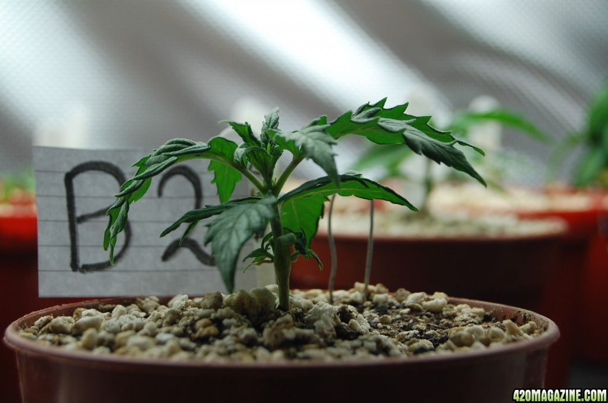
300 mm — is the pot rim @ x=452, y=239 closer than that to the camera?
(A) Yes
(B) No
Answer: B
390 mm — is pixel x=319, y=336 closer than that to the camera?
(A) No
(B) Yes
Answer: B
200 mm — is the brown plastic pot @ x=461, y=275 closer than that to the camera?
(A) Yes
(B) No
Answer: B
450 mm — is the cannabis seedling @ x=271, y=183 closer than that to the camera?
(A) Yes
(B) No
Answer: A
